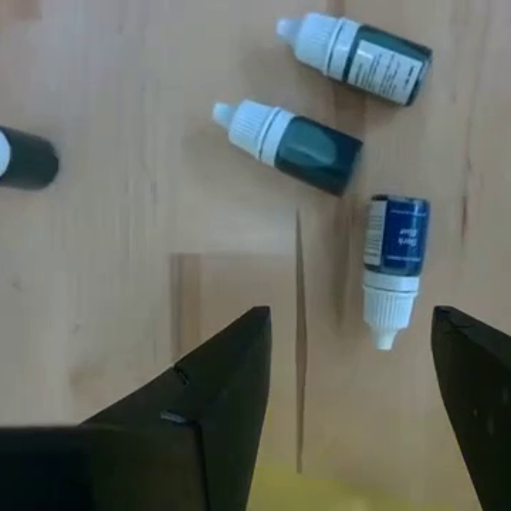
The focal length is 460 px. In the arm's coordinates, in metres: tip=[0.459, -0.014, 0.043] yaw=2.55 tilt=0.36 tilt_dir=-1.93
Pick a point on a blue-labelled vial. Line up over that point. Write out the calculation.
Blue-labelled vial: pixel (393, 263)
Where the gripper would land: (360, 310)
Error right in the picture ≈ 0.010 m
Error up in the picture ≈ 0.015 m
Picture right, in the arm's axes = (cos(yaw), sin(yaw)) = (cos(2.55), sin(2.55)) = (-0.830, 0.558)
Picture up, in the arm's axes = (-sin(yaw), cos(yaw)) = (-0.558, -0.830)
Move = error right × picture right + error up × picture up = 0.010 × (-0.830, 0.558) + 0.015 × (-0.558, -0.830) = (-0.017, -0.007) m
New position = tip + move = (0.459, -0.014) + (-0.017, -0.007) = (0.442, -0.021) m
Distance to move = √((-0.017)² + (-0.007)²) = 0.018 m
Lined up to begin with (within 0.02 m)? 0.018 < 0.02, so yes
